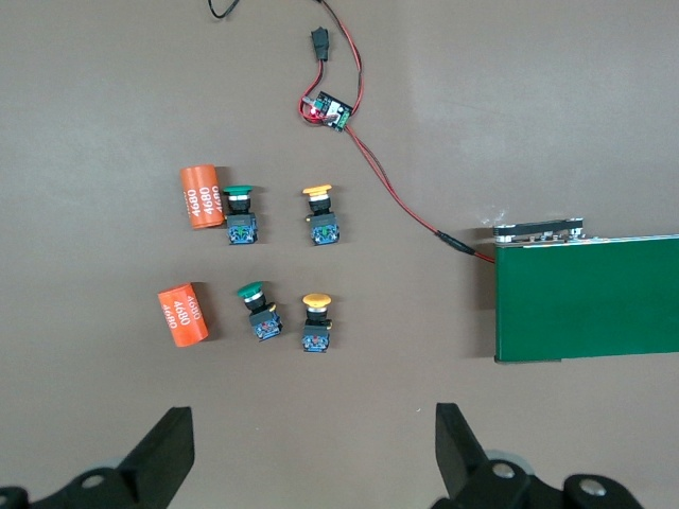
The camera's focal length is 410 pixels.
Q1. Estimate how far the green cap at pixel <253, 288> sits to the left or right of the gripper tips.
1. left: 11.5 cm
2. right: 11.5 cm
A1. 1

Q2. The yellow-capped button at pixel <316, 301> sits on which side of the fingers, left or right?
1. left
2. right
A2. 1

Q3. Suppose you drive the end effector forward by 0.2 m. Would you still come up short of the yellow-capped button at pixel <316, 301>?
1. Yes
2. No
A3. 1

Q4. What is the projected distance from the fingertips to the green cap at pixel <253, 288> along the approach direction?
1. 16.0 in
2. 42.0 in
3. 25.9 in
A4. 1

